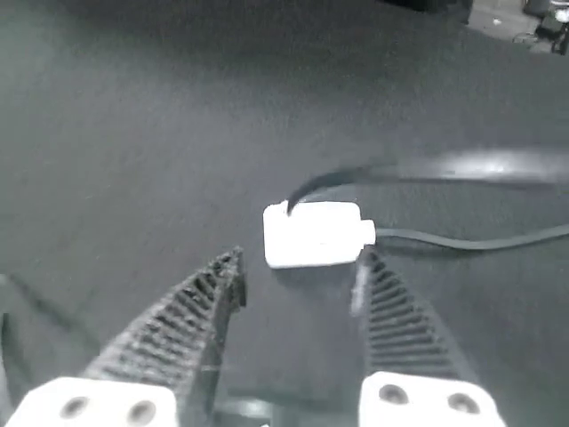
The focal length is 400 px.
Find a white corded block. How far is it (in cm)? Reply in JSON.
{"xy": [323, 233], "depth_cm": 20.3}
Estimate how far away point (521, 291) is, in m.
0.21
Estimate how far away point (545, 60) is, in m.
0.26
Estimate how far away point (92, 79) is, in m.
0.26
